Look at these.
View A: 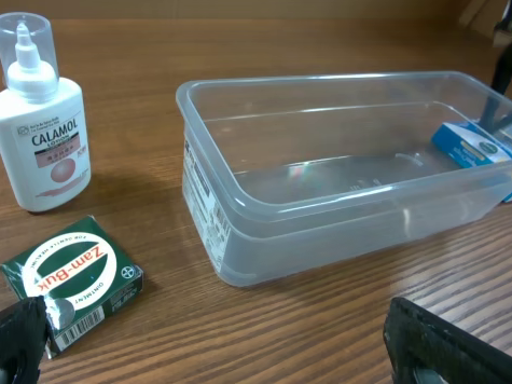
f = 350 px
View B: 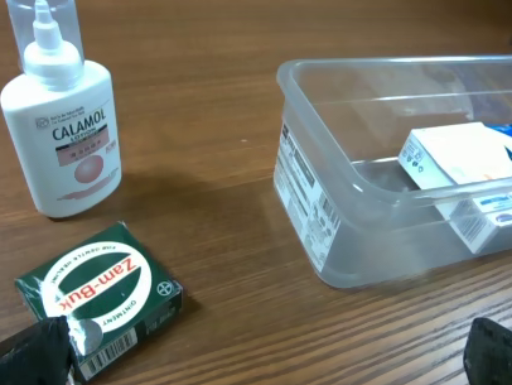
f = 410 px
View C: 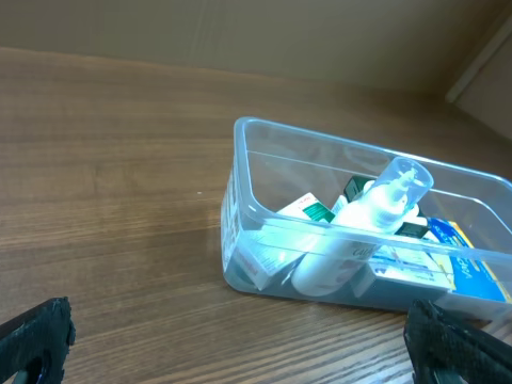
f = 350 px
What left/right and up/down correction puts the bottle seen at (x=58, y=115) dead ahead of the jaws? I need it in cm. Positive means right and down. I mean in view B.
-11.4, -1.3

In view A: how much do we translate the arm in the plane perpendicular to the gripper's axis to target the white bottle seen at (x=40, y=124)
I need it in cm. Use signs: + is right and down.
-11.3, -1.3

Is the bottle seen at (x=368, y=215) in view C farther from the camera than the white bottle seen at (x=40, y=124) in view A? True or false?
true

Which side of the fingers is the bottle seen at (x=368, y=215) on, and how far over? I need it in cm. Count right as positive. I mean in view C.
+9.6

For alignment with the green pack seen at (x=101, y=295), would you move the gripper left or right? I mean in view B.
left

